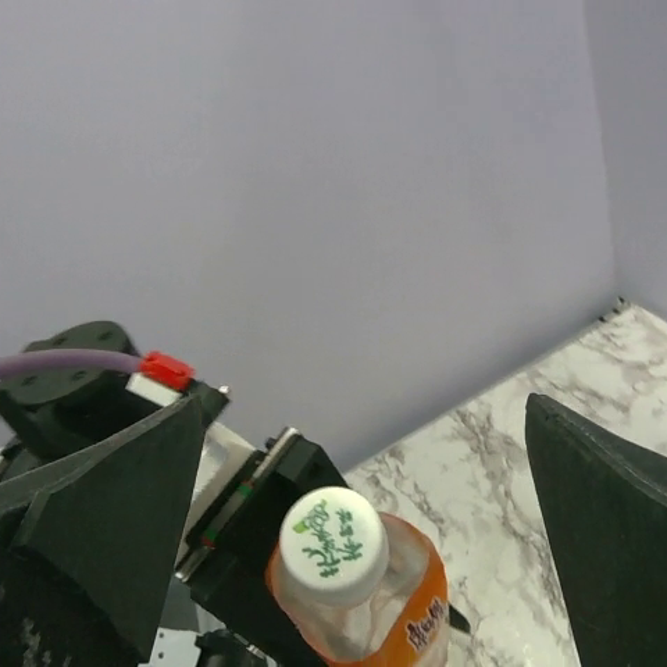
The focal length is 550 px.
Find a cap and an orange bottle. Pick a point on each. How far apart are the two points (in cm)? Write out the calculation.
Cap: pixel (334, 542), depth ~ 15.5 cm
Orange bottle: pixel (359, 580), depth ~ 15.1 cm
Difference across the image ~ 1.2 cm
Depth difference = 15.5 - 15.1 = 0.4 cm
Total distance = sqrt(difference across the image**2 + depth difference**2) = sqrt(1.2**2 + 0.4**2) = 1.3 cm
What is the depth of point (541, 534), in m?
0.679
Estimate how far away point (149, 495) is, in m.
0.115
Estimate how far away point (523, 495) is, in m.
0.727
